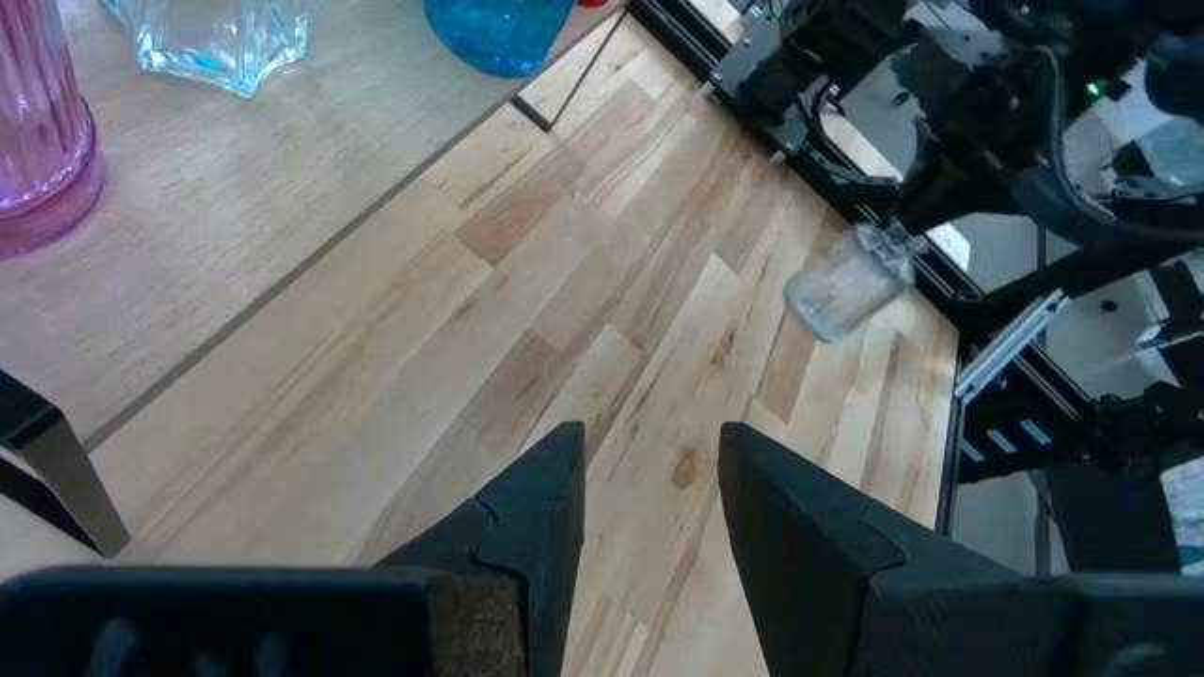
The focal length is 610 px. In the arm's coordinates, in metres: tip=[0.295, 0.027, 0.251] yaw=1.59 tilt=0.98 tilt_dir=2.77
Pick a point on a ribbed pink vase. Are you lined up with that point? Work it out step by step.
Ribbed pink vase: at (51, 172)
Spot straight below the gripper: (376, 607)
Error right in the image ≈ -0.133 m
Error up in the image ≈ 0.084 m
Image right, in the arm's axes = (cos(yaw), sin(yaw)) = (cos(1.59), sin(1.59)) = (-0.019, 1.000)
Image up, in the arm's axes = (-sin(yaw), cos(yaw)) = (-1.000, -0.019)
Move = error right × image right + error up × image up = -0.133 × (-0.019, 1.000) + 0.084 × (-1.000, -0.019) = (-0.081, -0.135) m
New position = tip + move = (0.295, 0.027) + (-0.081, -0.135) = (0.214, -0.108) m
Length of the move = √((-0.081)² + (-0.135)²) = 0.157 m
Lined up (within 0.02 m)? 0.157 ≥ 0.02, so no
